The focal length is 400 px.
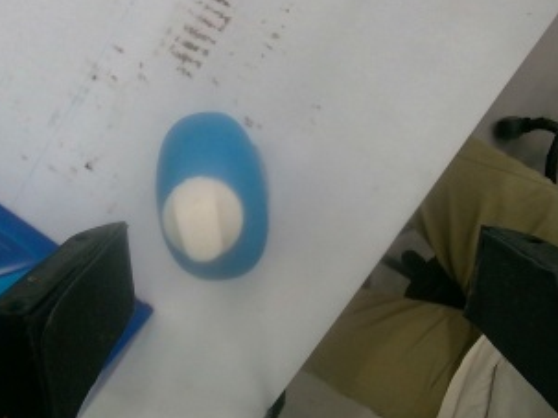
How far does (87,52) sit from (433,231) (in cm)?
43.5

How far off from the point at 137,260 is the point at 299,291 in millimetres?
148

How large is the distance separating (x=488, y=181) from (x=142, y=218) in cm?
38.8

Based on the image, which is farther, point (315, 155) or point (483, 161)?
point (483, 161)

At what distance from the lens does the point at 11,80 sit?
1.095 feet

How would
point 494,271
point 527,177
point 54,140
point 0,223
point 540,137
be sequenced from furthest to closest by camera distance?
1. point 540,137
2. point 527,177
3. point 54,140
4. point 0,223
5. point 494,271

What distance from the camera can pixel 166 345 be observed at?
0.359 metres

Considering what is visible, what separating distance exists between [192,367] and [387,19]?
349mm

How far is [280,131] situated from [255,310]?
0.160 metres

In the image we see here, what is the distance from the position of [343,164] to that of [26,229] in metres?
0.280

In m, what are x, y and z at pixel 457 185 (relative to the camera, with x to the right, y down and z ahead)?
(0.210, -0.028, 0.482)

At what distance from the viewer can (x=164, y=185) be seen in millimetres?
176

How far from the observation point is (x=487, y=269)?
94mm

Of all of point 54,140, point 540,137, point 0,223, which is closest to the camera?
point 0,223

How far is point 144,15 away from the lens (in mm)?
332

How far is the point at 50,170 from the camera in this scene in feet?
1.121

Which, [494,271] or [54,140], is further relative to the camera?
[54,140]

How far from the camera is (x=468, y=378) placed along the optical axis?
47.5 centimetres

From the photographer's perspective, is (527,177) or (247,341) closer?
(247,341)

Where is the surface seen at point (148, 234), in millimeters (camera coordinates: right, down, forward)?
(-116, 23, 349)

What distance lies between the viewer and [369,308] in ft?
1.710

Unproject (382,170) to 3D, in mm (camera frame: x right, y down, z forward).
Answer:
(89, -33, 351)

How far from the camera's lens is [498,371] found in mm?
459
